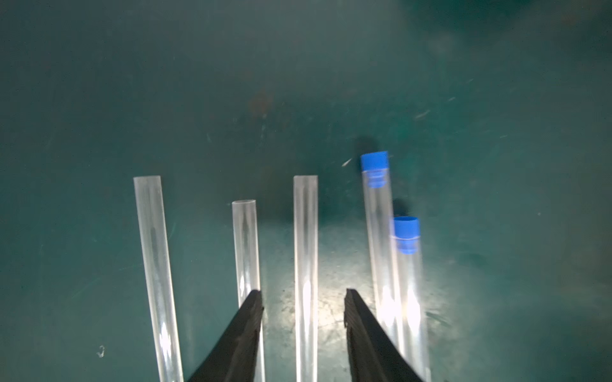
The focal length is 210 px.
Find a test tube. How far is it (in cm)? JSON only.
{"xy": [147, 185], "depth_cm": 15.1}
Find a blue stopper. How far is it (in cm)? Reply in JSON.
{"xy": [406, 223], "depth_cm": 13.3}
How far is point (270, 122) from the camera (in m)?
0.143
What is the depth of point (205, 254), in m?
0.151
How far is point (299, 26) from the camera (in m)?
0.139
